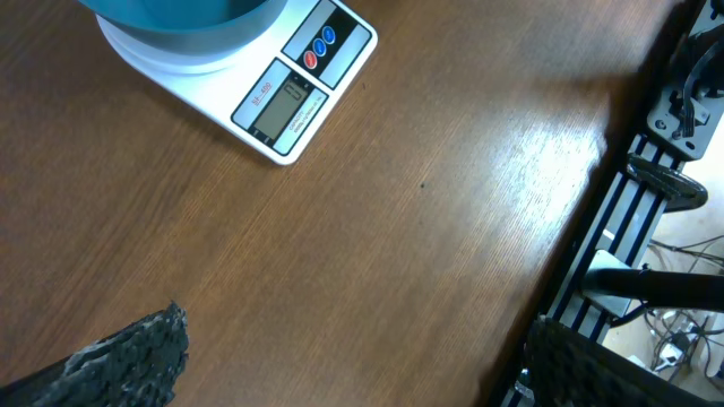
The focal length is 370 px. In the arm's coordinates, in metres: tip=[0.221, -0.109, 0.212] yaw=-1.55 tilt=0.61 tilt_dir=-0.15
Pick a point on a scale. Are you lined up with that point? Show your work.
Scale: pixel (265, 86)
Going straight down, the gripper lands at: (330, 279)
Offset right in the picture: about -0.060 m
Offset up in the picture: about 0.160 m
Picture right, in the arm's axes = (cos(yaw), sin(yaw)) = (cos(-1.55), sin(-1.55)) = (0.021, -1.000)
Picture up, in the arm's axes = (-sin(yaw), cos(yaw)) = (1.000, 0.021)
Move = offset right * picture right + offset up * picture up = -0.060 * (0.021, -1.000) + 0.160 * (1.000, 0.021) = (0.159, 0.063) m
Goal = tip + move = (0.221, -0.109) + (0.159, 0.063) = (0.380, -0.046) m
Length of the move = sqrt(0.159^2 + 0.063^2) = 0.171 m
Lined up (within 0.02 m)? 0.171 >= 0.02, so no
